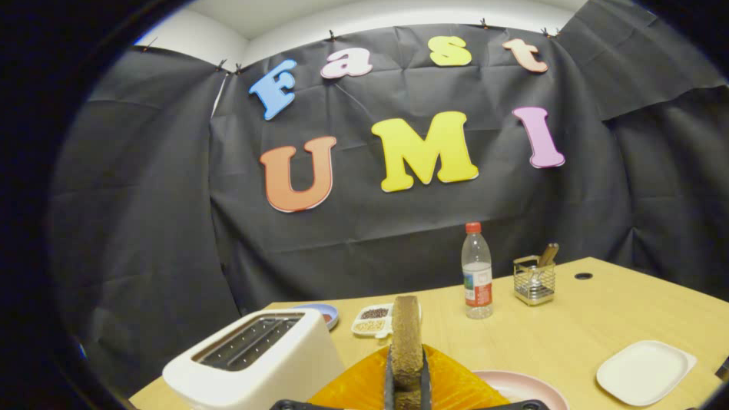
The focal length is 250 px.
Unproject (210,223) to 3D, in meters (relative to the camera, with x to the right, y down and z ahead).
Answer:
(-0.640, 0.055, 0.866)

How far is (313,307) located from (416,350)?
632 millimetres

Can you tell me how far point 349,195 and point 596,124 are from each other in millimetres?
1140

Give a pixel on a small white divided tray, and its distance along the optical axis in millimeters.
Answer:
(374, 321), 509 millimeters

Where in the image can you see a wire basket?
(535, 279)

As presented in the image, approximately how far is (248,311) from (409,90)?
48.34 inches

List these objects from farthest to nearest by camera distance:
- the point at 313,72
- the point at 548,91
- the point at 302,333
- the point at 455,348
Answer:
the point at 313,72 > the point at 548,91 > the point at 455,348 > the point at 302,333

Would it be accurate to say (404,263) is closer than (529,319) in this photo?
No

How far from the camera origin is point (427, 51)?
905 millimetres

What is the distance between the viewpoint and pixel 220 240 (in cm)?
88.4

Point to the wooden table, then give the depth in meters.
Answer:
[571,324], 0.274 meters

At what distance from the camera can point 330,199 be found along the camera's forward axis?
90.9cm

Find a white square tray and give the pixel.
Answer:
(644,371)

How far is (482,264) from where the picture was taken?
438mm

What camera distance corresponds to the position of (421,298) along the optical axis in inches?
25.57

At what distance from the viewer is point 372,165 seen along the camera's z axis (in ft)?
2.97

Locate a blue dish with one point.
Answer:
[321, 314]

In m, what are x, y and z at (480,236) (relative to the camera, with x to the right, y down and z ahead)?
(0.233, 0.069, 0.458)

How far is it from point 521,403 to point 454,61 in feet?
4.01

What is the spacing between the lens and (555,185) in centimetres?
75.9

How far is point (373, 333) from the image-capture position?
448mm

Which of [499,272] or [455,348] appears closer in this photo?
[455,348]

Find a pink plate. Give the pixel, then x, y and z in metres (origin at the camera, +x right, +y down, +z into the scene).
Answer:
(533, 393), at (0.175, 0.240, 0.143)
